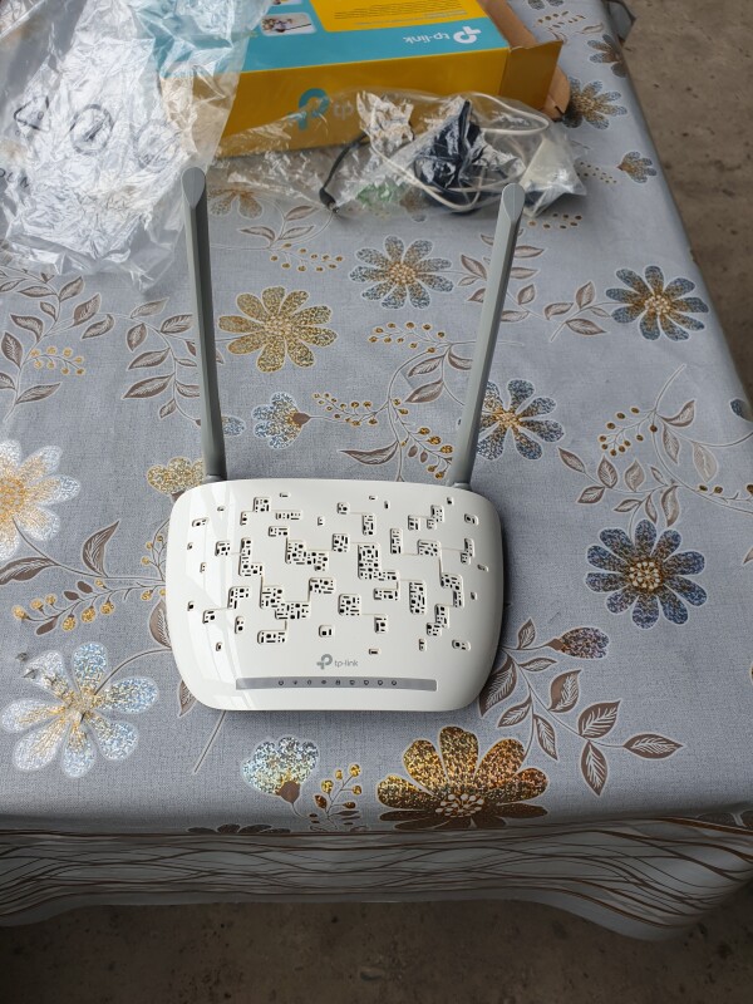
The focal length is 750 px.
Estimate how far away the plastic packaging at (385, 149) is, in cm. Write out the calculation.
Opposite edges: (217, 158), (574, 162)
Physical span ~ 30.8 cm
Apparent span = sqrt((574 - 217)**2 + (162 - 158)**2) = 357 px
Distance from the camera = focal length * physical span / apparent span = 750 * 30.8 / 357 = 64.7 cm
